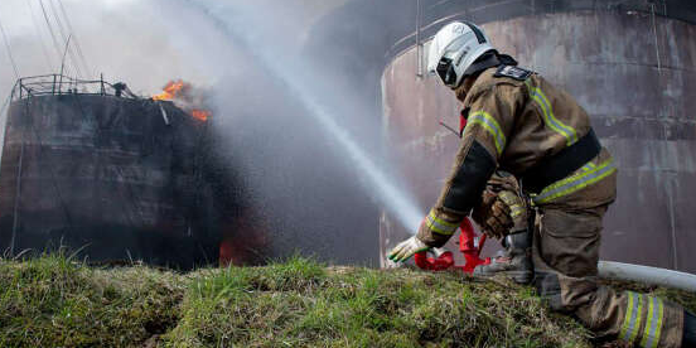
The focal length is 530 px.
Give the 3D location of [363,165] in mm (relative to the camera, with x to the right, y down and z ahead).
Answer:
(497, -256, 16600)

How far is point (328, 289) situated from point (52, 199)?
47.7 ft

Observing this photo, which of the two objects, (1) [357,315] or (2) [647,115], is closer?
(1) [357,315]

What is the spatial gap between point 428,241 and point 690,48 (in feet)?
34.6

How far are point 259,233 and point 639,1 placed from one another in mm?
14275

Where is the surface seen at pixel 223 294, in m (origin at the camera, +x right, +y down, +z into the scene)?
(-0.64, 0.62, 2.77)

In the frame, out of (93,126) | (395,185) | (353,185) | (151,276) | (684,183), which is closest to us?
(151,276)

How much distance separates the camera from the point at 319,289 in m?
2.90

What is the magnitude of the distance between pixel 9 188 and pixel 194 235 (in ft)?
17.2

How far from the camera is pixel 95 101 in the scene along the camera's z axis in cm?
1560

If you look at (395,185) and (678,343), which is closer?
(678,343)

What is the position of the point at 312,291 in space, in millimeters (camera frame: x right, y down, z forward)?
(-191, 630, 2860)

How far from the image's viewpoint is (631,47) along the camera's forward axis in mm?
10339

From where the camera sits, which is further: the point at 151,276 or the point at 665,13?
the point at 665,13

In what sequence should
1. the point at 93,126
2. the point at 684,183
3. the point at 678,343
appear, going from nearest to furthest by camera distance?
1. the point at 678,343
2. the point at 684,183
3. the point at 93,126

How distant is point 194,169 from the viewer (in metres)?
17.1

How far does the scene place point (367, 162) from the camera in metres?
15.9

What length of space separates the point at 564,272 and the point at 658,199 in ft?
27.1

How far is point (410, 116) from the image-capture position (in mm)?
11577

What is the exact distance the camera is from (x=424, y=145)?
36.5ft

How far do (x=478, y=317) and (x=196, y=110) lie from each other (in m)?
17.4

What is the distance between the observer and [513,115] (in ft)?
9.49

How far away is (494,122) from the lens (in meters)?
2.83
